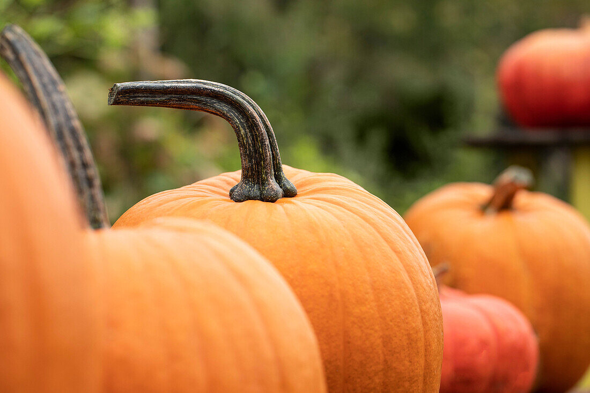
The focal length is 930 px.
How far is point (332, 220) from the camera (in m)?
0.732
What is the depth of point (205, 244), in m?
0.607
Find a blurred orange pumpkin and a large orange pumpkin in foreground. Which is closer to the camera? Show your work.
Blurred orange pumpkin: at (486, 345), depth ≈ 95.7 cm
Large orange pumpkin in foreground: at (315, 247), depth ≈ 71.3 cm
Compare the depths: 71.3 < 95.7
Closer to the camera: large orange pumpkin in foreground
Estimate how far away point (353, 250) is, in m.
0.719
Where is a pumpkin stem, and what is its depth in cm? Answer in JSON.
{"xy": [236, 115], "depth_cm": 73.9}
